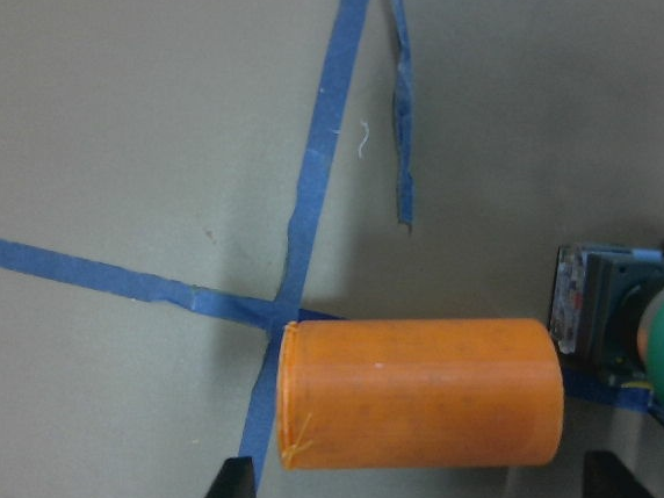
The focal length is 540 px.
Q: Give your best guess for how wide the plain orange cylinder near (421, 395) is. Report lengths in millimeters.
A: 44mm
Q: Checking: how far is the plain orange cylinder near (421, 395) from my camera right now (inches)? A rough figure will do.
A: 6in
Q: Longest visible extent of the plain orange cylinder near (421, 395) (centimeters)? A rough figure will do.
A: 8cm
